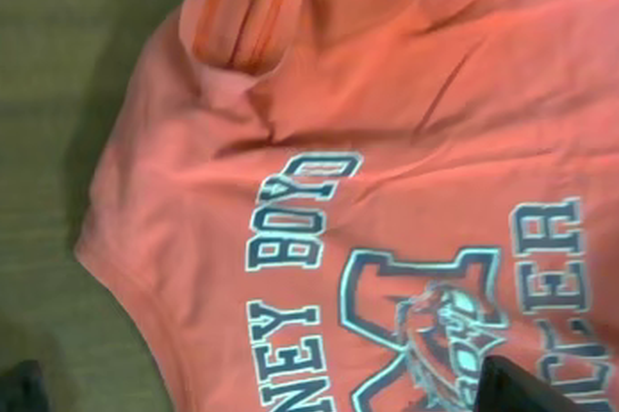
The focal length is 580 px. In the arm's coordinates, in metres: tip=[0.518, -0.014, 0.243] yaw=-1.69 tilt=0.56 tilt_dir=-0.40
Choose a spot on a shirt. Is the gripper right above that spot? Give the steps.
Shirt: pixel (552, 97)
Going straight down, the gripper lands at: (193, 275)
Error right in the picture ≈ 0.237 m
Error up in the picture ≈ 0.118 m
Picture right, in the arm's axes = (cos(yaw), sin(yaw)) = (cos(-1.69), sin(-1.69)) = (-0.119, -0.993)
Picture up, in the arm's axes = (-sin(yaw), cos(yaw)) = (0.993, -0.119)
Move = error right * picture right + error up * picture up = 0.237 * (-0.119, -0.993) + 0.118 * (0.993, -0.119) = (0.089, -0.249) m
Goal = tip + move = (0.518, -0.014) + (0.089, -0.249) = (0.607, -0.263) m
Length of the move = sqrt(0.089^2 + (-0.249)^2) = 0.264 m
Lined up (within 0.02 m)? 0.264 >= 0.02, so no
